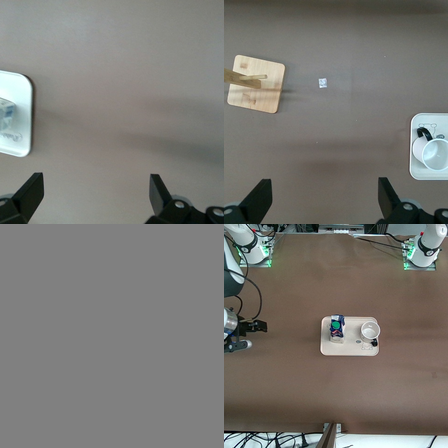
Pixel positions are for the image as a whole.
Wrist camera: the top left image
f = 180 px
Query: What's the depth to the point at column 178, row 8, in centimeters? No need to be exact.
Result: approximately 34 centimeters
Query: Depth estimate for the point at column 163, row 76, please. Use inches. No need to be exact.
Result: approximately 15 inches
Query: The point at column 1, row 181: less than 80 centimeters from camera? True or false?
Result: true
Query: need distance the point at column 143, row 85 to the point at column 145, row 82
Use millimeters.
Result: approximately 7 millimeters
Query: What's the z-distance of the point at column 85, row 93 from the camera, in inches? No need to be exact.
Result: approximately 16 inches
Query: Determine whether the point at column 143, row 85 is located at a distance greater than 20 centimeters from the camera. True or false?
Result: true
